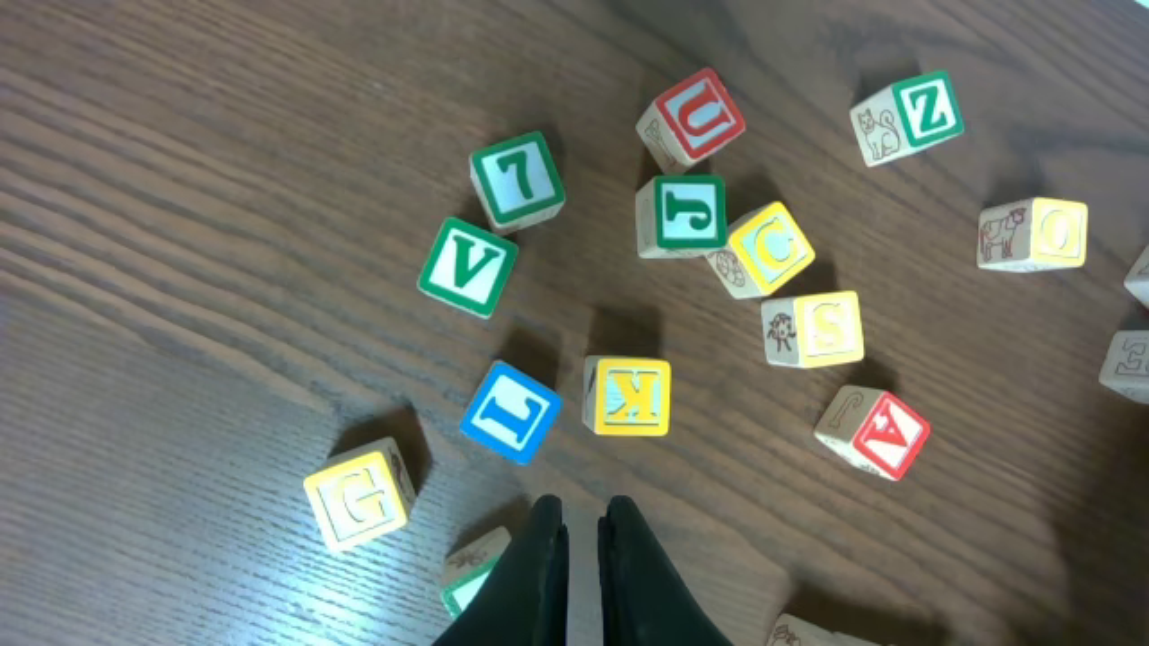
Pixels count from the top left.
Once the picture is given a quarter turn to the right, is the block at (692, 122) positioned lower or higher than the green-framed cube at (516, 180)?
lower
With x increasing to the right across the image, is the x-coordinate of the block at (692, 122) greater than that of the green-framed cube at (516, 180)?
yes
